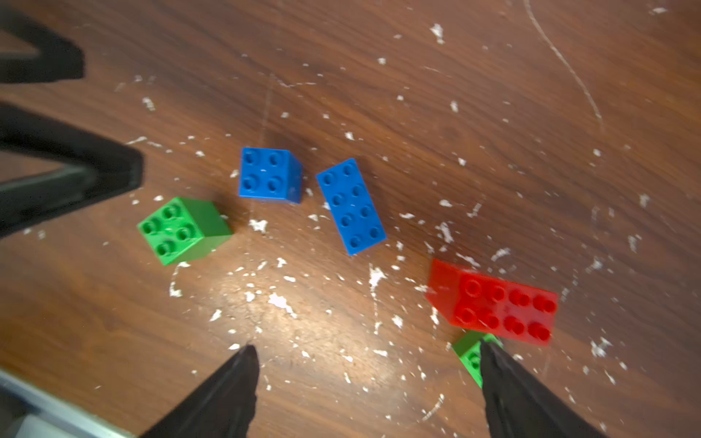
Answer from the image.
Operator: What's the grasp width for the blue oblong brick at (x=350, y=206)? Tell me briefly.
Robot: The blue oblong brick at (x=350, y=206): about 1.3in.
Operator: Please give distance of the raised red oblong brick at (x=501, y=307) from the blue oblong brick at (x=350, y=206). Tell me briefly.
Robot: Approximately 4.6in.
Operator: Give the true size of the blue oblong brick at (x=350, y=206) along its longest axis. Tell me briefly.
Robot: Roughly 2.5in at its longest.
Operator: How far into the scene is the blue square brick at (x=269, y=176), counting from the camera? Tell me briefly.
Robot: Roughly 6.6in from the viewpoint.
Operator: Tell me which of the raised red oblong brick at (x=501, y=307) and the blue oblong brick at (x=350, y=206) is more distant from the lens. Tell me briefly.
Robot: My answer is the blue oblong brick.
